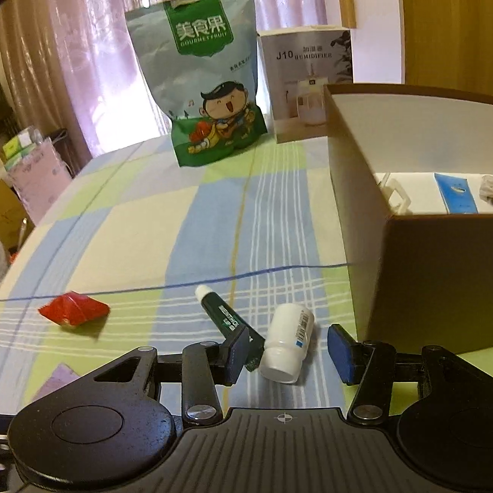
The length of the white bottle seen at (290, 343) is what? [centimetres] around 5.2 cm
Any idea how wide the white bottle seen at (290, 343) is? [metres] About 0.027 m.
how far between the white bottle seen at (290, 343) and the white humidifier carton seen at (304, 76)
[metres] I'd say 0.368 m.
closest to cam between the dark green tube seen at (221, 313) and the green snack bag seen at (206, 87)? The dark green tube is closest.
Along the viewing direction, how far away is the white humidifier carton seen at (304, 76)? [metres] About 0.348 m from the camera.
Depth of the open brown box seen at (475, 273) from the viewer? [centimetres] 10.2 cm.
